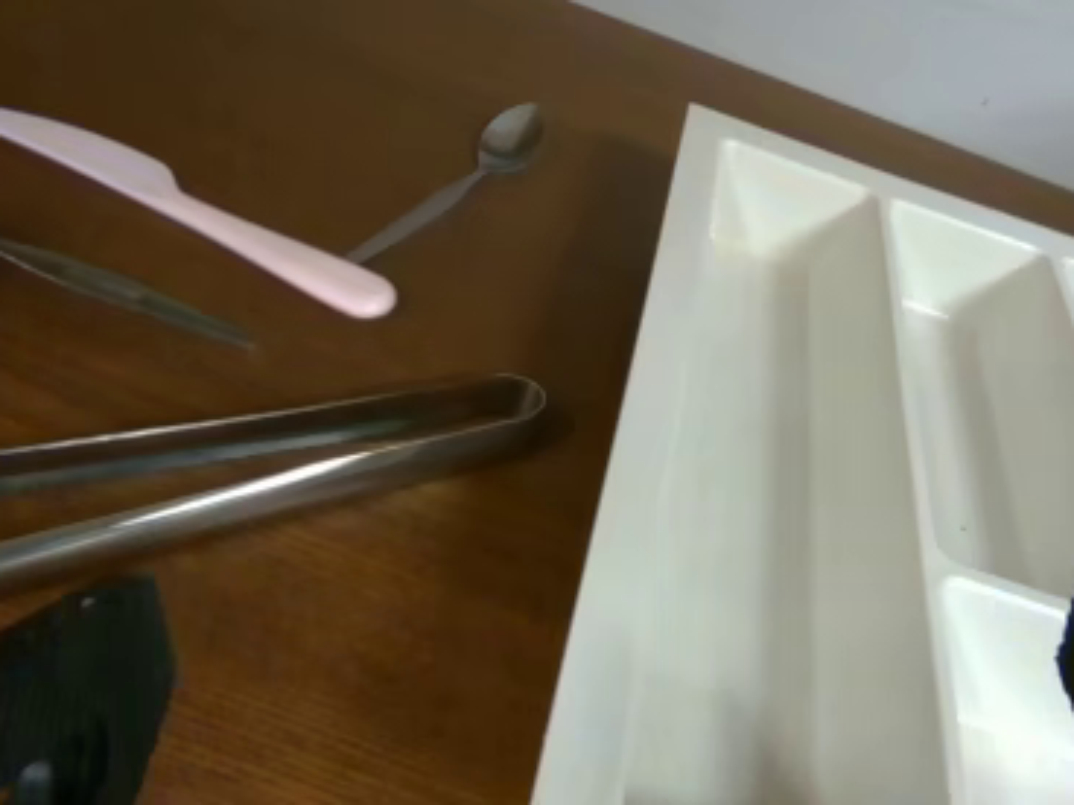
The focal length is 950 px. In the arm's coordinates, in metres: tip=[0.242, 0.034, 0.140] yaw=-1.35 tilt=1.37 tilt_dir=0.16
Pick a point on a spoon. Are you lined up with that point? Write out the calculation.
Spoon: at (515, 132)
Going straight down, the gripper lands: below the picture
Gap right in the picture ≈ -0.010 m
Gap up in the picture ≈ 0.355 m
Picture right, in the arm's axes = (cos(yaw), sin(yaw)) = (cos(-1.35), sin(-1.35)) = (0.219, -0.976)
Picture up, in the arm's axes = (-sin(yaw), cos(yaw)) = (0.976, 0.219)
Move = gap right * picture right + gap up * picture up = -0.010 * (0.219, -0.976) + 0.355 * (0.976, 0.219) = (0.344, 0.088) m
Target = tip + move = (0.242, 0.034) + (0.344, 0.088) = (0.586, 0.122) m
Length of the move = sqrt(0.344^2 + 0.088^2) = 0.355 m
Lined up (within 0.02 m)? 0.355 >= 0.02, so no
